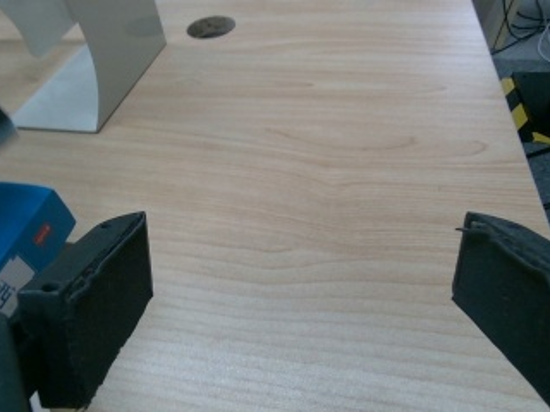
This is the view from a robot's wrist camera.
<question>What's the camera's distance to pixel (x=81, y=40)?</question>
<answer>0.38 m.</answer>
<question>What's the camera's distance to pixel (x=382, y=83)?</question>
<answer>0.29 m.</answer>
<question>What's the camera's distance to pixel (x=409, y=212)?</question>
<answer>0.21 m.</answer>
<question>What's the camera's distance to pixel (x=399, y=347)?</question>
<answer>0.16 m.</answer>
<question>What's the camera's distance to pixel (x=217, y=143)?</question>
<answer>0.26 m.</answer>
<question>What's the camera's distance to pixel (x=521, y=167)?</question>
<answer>0.22 m.</answer>
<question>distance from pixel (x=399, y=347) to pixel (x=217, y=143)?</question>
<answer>0.17 m.</answer>
